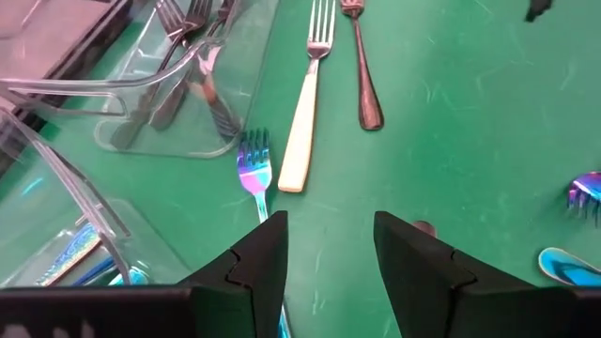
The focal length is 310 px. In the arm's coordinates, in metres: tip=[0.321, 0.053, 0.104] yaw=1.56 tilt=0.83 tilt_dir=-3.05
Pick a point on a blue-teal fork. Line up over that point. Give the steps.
Blue-teal fork: at (254, 174)
Where the gripper would land: (337, 270)
Offset right in the image ~ -0.058 m
Offset up in the image ~ 0.066 m
Image right, in the arm's axes = (cos(yaw), sin(yaw)) = (cos(1.56), sin(1.56)) = (0.011, 1.000)
Image up, in the arm's axes = (-sin(yaw), cos(yaw)) = (-1.000, 0.011)
Move = offset right * image right + offset up * image up = -0.058 * (0.011, 1.000) + 0.066 * (-1.000, 0.011) = (-0.067, -0.057) m
Target = tip + move = (0.321, 0.053) + (-0.067, -0.057) = (0.254, -0.004) m
Length of the move = sqrt((-0.067)**2 + (-0.057)**2) = 0.088 m
Lined up before moving (within 0.02 m)? 0.088 >= 0.02, so no
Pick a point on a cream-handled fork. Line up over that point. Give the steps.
Cream-handled fork: at (305, 103)
Where the gripper would land: (337, 270)
Offset right in the image ~ -0.019 m
Offset up in the image ~ 0.132 m
Image right, in the arm's axes = (cos(yaw), sin(yaw)) = (cos(1.56), sin(1.56)) = (0.011, 1.000)
Image up, in the arm's axes = (-sin(yaw), cos(yaw)) = (-1.000, 0.011)
Move = offset right * image right + offset up * image up = -0.019 * (0.011, 1.000) + 0.132 * (-1.000, 0.011) = (-0.132, -0.018) m
Target = tip + move = (0.321, 0.053) + (-0.132, -0.018) = (0.189, 0.035) m
Length of the move = sqrt((-0.132)**2 + (-0.018)**2) = 0.133 m
Lined up before moving (within 0.02 m)? 0.133 >= 0.02, so no
